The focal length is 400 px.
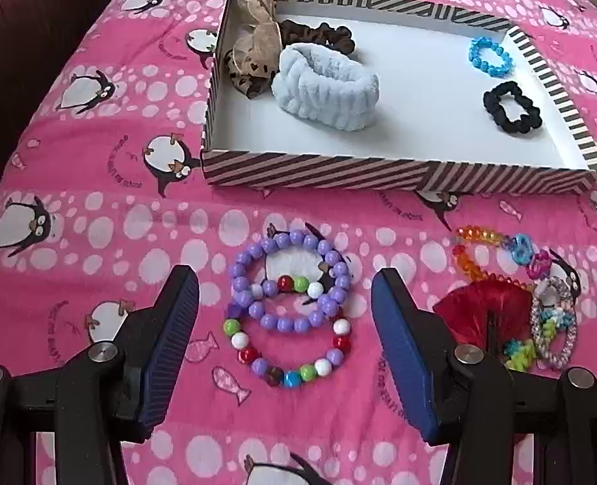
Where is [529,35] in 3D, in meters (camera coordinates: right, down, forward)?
(0.321, -0.268, 0.428)

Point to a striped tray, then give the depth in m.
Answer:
[393,173], 0.257 m

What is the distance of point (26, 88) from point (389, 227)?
47.5cm

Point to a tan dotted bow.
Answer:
(253,50)

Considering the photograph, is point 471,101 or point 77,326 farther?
point 471,101

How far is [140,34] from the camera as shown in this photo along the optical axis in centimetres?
32.6

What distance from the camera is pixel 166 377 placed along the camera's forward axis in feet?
0.285

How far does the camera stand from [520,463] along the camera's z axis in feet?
0.638

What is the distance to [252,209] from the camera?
0.255 m

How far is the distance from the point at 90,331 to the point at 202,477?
4.08 inches

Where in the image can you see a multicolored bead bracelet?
(289, 352)

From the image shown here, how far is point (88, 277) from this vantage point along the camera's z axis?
0.730 feet

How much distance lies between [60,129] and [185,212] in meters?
0.140

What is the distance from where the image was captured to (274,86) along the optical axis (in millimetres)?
295

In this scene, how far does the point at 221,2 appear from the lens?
37.4 cm

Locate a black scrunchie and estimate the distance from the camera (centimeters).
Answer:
[513,108], 34.2 centimeters

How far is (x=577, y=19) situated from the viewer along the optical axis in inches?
18.07

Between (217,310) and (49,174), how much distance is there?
6.45 inches

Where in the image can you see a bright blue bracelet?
(490, 56)

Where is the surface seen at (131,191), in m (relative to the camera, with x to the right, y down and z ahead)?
(-0.113, -0.032, 0.255)

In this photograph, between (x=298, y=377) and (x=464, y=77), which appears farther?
(x=464, y=77)

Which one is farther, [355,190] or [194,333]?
[355,190]

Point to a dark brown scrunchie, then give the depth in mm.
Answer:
(318, 34), 323 mm
